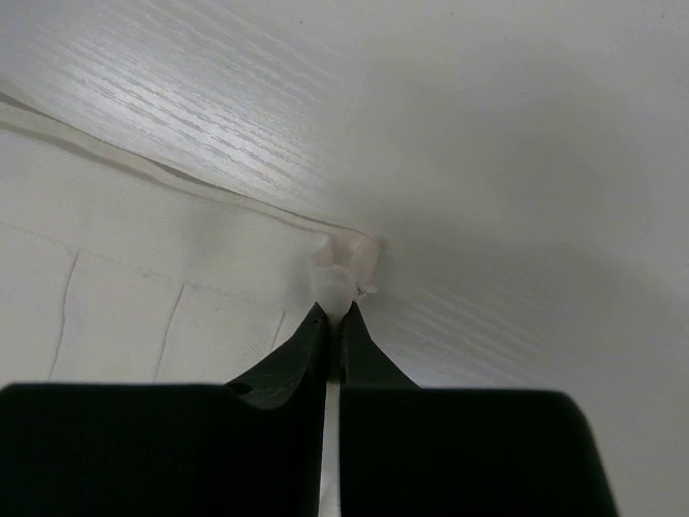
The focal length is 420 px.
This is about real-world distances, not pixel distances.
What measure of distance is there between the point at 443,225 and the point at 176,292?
0.097 meters

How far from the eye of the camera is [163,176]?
140 millimetres

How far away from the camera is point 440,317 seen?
15.3 centimetres

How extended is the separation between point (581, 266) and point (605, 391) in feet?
0.174

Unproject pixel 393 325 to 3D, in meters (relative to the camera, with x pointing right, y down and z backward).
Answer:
(0.014, 0.026, -0.154)

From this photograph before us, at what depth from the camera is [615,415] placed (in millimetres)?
164

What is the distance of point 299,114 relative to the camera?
135 mm

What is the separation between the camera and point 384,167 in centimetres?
14.0

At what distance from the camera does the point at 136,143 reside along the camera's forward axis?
5.40 inches

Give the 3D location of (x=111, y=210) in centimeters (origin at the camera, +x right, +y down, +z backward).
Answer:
(-8.3, -1.5, -14.3)

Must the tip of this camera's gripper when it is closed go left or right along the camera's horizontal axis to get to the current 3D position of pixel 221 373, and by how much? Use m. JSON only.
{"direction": "left", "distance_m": 0.044}

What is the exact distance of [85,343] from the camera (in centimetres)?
15.6

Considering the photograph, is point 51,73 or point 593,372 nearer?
point 51,73

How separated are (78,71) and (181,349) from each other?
9.9cm

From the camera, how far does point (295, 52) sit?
131 mm

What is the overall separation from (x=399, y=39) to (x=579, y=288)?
4.13 inches

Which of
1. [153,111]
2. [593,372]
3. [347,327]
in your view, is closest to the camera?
[347,327]

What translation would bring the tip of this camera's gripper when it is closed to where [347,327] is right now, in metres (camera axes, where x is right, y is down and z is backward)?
(0.004, 0.000, 0.036)

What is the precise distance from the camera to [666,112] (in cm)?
13.5

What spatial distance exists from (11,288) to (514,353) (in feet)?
0.608

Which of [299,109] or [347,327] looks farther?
[299,109]

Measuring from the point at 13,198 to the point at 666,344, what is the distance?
239 millimetres

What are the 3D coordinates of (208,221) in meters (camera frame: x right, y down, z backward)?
(-0.050, -0.012, -0.144)

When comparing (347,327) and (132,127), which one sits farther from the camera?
(132,127)

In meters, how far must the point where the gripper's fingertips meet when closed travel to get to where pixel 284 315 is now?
0.019

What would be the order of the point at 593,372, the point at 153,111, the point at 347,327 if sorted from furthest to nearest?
the point at 593,372
the point at 153,111
the point at 347,327

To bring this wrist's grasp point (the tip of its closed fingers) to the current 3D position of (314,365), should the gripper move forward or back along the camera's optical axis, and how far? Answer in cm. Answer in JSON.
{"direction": "back", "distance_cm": 5.9}
